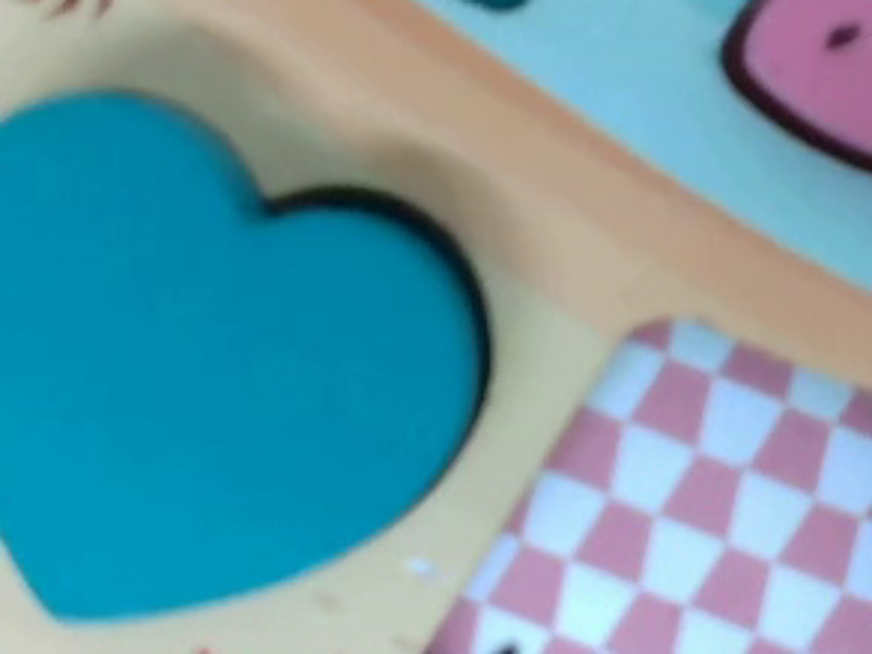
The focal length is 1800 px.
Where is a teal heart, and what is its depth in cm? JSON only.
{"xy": [204, 380], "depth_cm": 9.4}
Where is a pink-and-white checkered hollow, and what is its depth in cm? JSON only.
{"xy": [676, 634], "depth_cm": 10.5}
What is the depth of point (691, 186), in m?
0.097
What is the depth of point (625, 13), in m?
0.096
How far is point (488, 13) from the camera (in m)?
0.096
